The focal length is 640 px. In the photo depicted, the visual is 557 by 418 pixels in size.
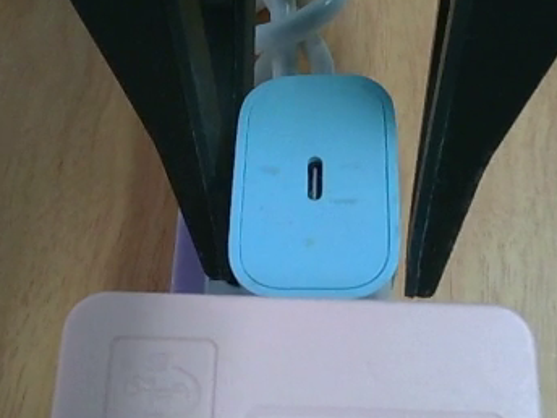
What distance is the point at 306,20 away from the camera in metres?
0.186

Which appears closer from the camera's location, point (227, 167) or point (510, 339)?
point (510, 339)

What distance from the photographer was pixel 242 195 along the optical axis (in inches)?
4.19

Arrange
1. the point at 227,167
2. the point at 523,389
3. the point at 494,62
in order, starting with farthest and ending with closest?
the point at 227,167, the point at 494,62, the point at 523,389

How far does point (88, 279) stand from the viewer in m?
0.175

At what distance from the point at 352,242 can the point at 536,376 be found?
0.038m

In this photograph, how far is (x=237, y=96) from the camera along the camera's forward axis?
0.441 ft

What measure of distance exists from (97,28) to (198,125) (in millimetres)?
22

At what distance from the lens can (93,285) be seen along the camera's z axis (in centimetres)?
17.4

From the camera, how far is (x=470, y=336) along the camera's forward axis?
0.240 ft

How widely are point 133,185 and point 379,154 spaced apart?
0.098 metres

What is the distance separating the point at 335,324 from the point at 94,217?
0.123 metres

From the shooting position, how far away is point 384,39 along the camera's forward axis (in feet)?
0.692

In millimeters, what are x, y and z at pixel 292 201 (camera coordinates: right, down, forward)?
(2, -1, 106)

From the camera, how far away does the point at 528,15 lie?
0.088 metres

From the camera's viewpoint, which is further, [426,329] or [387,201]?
[387,201]

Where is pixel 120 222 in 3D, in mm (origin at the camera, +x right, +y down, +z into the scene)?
(-45, 4, 182)

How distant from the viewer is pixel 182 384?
0.073 meters

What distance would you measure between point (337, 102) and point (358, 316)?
48 millimetres

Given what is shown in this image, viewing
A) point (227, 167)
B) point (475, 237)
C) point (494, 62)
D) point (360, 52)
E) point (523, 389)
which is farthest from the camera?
point (360, 52)

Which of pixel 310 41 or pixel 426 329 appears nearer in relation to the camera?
pixel 426 329

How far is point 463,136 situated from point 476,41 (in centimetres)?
1.6

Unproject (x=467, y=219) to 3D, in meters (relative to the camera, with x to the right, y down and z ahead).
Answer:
(0.055, 0.003, 0.185)
